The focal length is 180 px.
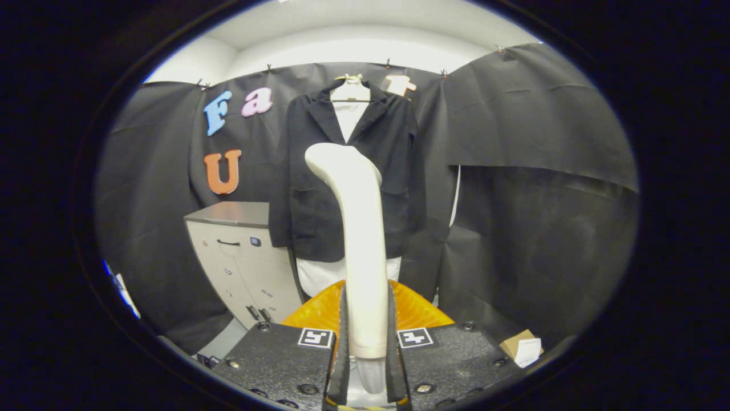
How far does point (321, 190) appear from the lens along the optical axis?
501 mm

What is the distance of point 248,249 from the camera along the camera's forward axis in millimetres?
529

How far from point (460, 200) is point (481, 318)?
83.3 cm

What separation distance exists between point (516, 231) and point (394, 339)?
78.5cm

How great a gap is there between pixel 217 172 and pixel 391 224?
3.625 ft

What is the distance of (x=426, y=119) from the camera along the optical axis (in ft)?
3.249

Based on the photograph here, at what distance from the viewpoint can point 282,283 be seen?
23.25 inches

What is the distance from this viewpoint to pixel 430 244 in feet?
3.595

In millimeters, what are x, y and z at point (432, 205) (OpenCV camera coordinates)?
(378, -21, 1068)

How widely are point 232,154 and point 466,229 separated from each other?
1481 millimetres

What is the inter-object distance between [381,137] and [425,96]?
2.658ft

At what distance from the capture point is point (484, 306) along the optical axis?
69.6 centimetres

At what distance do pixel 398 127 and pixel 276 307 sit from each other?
959 millimetres

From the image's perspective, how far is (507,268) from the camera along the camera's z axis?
605 millimetres

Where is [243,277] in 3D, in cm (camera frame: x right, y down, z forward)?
(-51.6, 32.1, 56.2)

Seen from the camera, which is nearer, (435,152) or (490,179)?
(490,179)

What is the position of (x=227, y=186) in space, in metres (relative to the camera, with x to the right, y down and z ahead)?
(-0.877, -0.150, 0.867)

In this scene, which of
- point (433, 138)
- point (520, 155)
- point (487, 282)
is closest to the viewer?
point (520, 155)

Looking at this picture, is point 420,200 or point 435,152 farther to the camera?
point 435,152

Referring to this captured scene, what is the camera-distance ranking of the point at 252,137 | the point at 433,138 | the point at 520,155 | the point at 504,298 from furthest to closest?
1. the point at 433,138
2. the point at 252,137
3. the point at 504,298
4. the point at 520,155

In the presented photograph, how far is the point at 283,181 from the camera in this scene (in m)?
0.484

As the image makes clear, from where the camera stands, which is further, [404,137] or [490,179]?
[490,179]

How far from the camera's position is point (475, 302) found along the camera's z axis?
767mm
